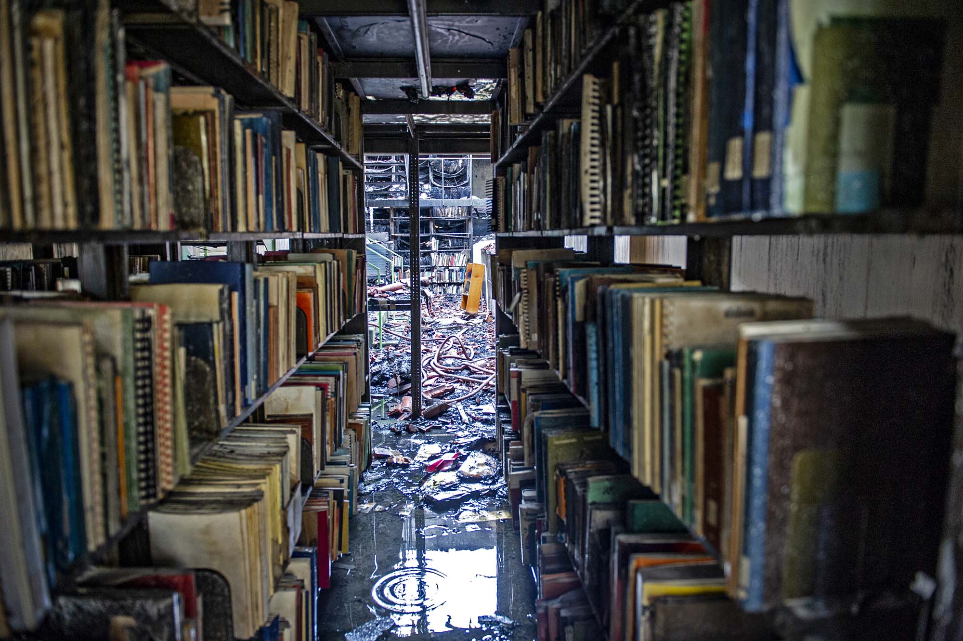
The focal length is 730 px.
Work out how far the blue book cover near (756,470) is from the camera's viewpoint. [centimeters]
approximately 73.7cm
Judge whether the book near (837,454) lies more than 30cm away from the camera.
yep
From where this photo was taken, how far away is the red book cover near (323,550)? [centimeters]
approximately 213.0cm
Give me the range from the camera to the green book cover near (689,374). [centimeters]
approximately 90.0cm
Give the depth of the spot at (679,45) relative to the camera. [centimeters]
approximately 95.7cm
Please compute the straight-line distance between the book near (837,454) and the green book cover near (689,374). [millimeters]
approximately 206mm
